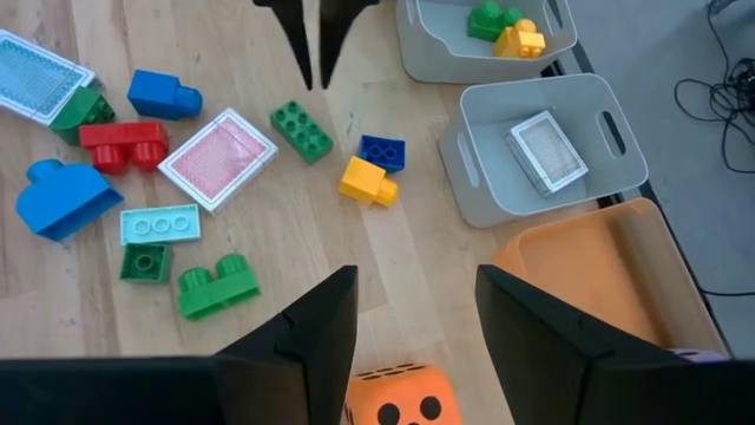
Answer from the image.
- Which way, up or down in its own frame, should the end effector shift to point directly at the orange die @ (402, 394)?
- Down.
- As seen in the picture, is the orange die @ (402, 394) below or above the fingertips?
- Below.
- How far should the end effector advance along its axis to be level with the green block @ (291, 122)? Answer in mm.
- 302 mm.
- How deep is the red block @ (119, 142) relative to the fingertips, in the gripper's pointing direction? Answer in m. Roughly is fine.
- 0.24 m.
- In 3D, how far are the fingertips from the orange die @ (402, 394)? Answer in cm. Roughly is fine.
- 21 cm.
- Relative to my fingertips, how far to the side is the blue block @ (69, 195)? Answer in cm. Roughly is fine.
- Left by 27 cm.
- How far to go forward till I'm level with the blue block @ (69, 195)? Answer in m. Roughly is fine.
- 0.20 m.
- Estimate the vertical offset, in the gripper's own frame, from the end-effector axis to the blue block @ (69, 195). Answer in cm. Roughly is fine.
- Down by 4 cm.
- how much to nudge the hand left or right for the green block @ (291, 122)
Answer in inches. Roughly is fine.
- Left by 4 in.
